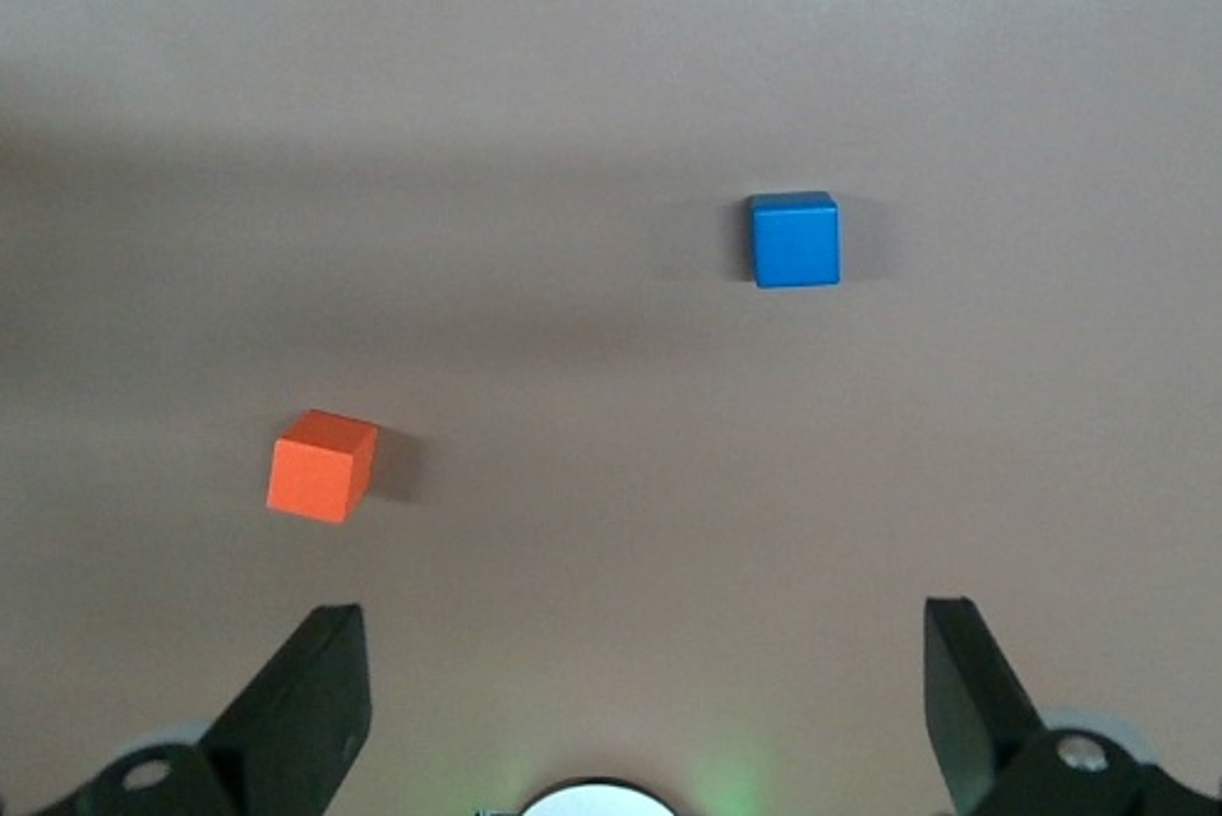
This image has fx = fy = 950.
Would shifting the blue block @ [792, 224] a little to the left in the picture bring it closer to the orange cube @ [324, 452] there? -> Yes
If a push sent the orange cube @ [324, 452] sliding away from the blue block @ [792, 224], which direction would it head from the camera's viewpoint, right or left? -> Left
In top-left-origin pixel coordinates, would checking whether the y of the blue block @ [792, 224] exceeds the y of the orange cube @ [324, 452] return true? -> No
